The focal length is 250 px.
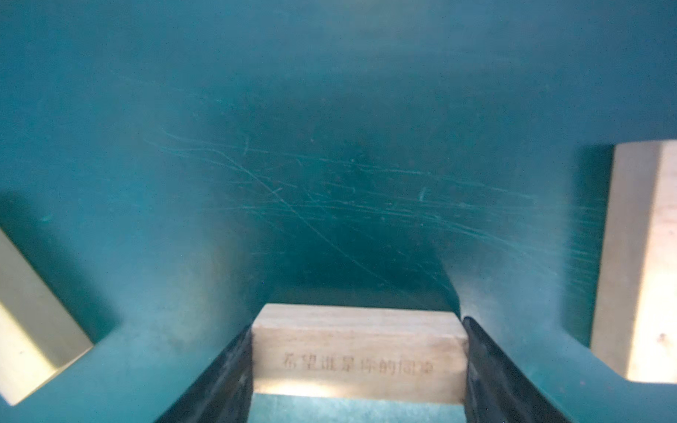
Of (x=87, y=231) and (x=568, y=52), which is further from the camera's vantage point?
(x=87, y=231)

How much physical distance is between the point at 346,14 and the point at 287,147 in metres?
0.048

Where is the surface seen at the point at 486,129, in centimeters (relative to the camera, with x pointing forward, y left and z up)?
(8.6, -5.3, 2.8)

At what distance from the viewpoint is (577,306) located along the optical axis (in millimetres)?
94

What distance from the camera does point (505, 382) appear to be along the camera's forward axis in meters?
0.067

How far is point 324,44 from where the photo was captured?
0.279ft

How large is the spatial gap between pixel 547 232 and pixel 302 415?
120 millimetres

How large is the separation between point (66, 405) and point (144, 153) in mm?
112

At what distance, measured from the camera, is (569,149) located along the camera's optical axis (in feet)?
0.278

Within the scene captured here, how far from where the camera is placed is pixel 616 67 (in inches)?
3.12

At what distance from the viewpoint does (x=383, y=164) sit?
91mm

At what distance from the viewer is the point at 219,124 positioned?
9.3cm

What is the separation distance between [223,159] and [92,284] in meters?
0.076

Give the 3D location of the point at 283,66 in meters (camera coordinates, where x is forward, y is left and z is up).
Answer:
(0.088, 0.020, 0.049)

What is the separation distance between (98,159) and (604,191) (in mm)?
190

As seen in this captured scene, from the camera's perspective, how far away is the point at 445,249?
9.4 cm

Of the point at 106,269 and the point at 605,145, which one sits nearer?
the point at 605,145

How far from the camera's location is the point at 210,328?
0.351ft

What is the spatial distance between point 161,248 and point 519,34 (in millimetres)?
153

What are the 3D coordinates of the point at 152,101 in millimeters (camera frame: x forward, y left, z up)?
(93, 70, 39)

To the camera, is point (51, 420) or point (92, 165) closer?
point (92, 165)
